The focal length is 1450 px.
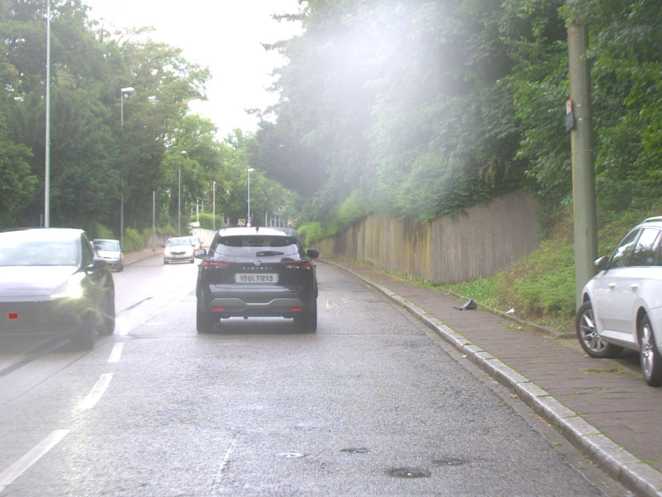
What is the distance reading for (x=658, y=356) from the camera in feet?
42.7

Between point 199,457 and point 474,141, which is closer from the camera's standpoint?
point 199,457

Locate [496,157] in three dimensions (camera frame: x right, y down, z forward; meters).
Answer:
(4.30, -2.35, 37.59)

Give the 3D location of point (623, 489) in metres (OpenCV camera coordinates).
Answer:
(1.80, 1.47, 8.91)

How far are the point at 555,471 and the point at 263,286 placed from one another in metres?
11.7

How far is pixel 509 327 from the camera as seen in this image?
21459 millimetres

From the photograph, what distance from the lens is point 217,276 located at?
2065cm

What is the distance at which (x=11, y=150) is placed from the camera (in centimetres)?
5661

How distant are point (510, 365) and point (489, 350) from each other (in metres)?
1.89

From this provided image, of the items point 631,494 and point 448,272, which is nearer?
point 631,494

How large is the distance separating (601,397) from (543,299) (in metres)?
9.26

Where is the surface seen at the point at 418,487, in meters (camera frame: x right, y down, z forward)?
(0.53, 1.45, 8.84)

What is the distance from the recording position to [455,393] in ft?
45.0

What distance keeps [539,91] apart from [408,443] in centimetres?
1790

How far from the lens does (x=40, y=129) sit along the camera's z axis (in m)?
65.4

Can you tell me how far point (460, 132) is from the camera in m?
34.0

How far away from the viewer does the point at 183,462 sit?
383 inches

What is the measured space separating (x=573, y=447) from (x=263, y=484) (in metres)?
2.62

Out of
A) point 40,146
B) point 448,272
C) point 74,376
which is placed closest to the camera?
point 74,376

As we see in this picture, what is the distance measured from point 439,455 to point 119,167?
60.7 meters

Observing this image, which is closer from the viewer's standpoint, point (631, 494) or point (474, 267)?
point (631, 494)

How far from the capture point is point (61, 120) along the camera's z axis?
2606 inches

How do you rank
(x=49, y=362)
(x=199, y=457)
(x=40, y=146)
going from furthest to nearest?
(x=40, y=146) → (x=49, y=362) → (x=199, y=457)
